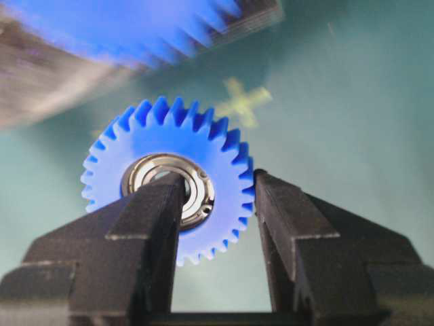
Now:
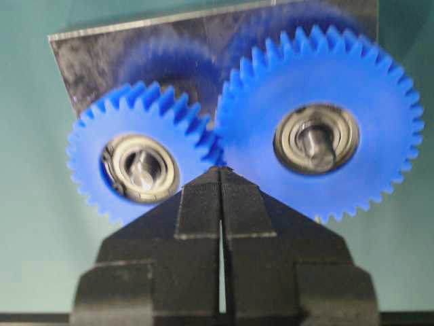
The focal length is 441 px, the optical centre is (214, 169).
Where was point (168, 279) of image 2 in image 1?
on the gripper
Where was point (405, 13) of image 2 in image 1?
out of view
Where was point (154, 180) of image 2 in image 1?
moved
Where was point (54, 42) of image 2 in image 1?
out of view
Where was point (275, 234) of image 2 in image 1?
on the gripper
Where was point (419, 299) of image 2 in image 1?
[426, 201]
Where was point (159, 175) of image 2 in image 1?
moved
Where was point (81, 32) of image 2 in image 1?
out of view
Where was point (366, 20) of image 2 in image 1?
out of view
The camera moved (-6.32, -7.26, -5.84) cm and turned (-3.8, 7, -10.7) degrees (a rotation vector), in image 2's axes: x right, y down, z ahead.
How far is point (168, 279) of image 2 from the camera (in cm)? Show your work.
Same point in image 1: it moves with the camera, so can't triangulate
Depth ≈ 7.8 cm
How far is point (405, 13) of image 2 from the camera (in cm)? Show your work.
Same point in image 1: out of view, so can't triangulate
Depth ≈ 20.8 cm
